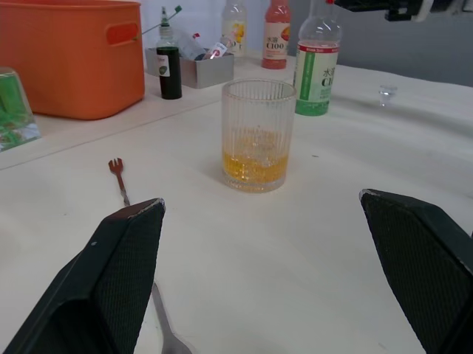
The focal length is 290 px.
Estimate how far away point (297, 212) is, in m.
0.258
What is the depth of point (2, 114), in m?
0.336
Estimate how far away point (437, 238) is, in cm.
6.5
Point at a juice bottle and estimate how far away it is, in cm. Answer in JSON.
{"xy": [278, 14], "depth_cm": 68.0}
